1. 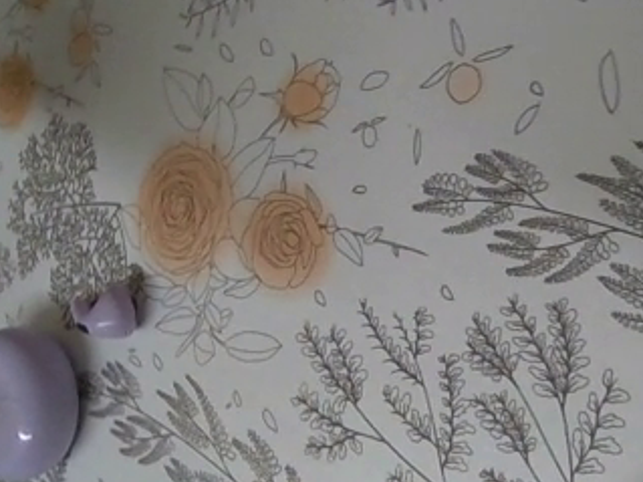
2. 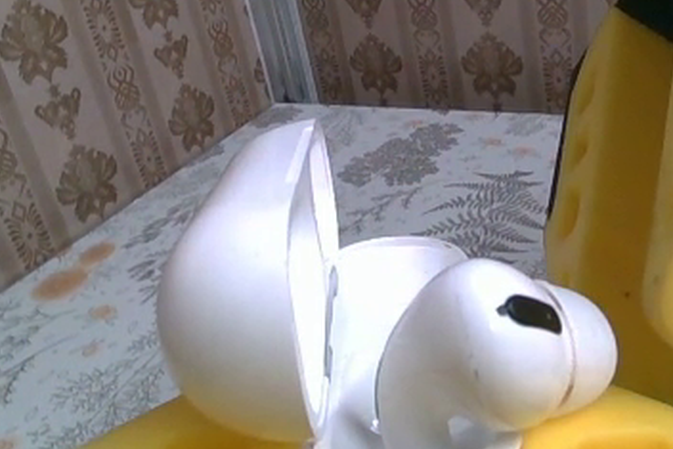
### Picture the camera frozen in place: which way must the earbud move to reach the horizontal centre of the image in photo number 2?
Left

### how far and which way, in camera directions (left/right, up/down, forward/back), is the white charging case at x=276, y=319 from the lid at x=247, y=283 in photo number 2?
0.3 cm to the right; 0.3 cm down; 0.1 cm back

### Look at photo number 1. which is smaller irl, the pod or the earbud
The earbud

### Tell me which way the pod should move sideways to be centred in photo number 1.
Right

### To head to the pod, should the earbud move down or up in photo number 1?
Down

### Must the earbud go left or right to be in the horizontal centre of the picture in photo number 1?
Right

